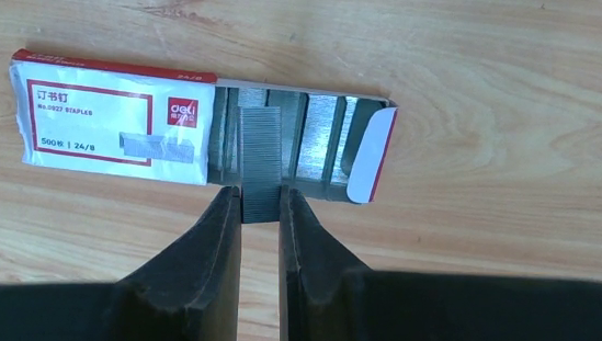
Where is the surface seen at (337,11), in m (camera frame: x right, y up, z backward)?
(0.012, 0.052, -0.152)

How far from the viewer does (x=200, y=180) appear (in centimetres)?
16.5

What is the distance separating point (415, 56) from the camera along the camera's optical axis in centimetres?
16.0

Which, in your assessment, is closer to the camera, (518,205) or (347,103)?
(347,103)

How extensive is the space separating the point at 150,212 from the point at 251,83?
0.068 meters

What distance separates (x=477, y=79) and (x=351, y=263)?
0.103 m

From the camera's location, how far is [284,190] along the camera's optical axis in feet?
0.473

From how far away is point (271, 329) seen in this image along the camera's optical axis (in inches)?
8.56

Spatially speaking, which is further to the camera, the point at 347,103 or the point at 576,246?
the point at 576,246

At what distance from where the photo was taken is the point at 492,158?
0.180m

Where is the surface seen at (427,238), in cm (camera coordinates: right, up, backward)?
(5.0, -2.7, -19.6)

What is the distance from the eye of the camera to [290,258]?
0.302 ft

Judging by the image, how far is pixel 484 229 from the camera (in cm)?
19.5

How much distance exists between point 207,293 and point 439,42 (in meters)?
0.122

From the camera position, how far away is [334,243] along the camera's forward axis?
0.101 meters

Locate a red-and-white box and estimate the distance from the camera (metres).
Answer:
(110, 127), 0.155 metres

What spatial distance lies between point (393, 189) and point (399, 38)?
0.058 meters

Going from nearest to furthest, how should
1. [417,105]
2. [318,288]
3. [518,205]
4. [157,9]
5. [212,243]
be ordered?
[318,288] → [212,243] → [157,9] → [417,105] → [518,205]
